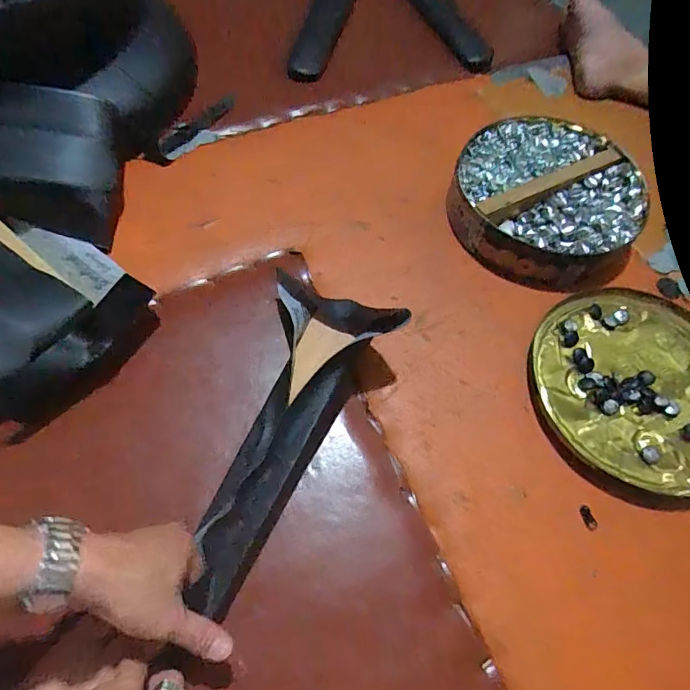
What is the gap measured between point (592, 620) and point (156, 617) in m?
0.406

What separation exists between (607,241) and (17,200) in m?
0.763

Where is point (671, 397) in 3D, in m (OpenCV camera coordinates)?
(0.391, 0.063, 0.556)

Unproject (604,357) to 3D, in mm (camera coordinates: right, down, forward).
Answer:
(324, 15, 580)

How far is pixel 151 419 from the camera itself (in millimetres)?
525

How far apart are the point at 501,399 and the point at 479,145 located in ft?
1.211

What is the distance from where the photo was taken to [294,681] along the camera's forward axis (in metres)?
0.432

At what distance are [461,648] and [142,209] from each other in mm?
646

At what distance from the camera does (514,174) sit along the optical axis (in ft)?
2.154

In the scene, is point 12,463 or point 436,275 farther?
point 436,275

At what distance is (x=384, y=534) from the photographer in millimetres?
489

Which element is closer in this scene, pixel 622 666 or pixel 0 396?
pixel 622 666

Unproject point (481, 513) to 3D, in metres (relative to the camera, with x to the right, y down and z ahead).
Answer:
(0.147, 0.181, 0.498)

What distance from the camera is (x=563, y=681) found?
0.437 meters

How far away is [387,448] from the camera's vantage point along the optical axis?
0.526 meters

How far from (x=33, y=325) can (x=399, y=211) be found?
0.475 meters

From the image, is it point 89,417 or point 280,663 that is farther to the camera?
point 89,417

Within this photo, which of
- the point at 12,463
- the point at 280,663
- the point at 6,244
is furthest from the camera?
the point at 6,244

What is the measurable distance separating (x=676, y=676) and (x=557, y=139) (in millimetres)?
652

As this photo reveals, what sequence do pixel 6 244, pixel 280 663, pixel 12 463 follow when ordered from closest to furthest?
pixel 280 663, pixel 12 463, pixel 6 244

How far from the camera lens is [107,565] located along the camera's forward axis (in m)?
0.320

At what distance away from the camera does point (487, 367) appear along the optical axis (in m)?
0.564

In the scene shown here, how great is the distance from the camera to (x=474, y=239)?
2.033 feet
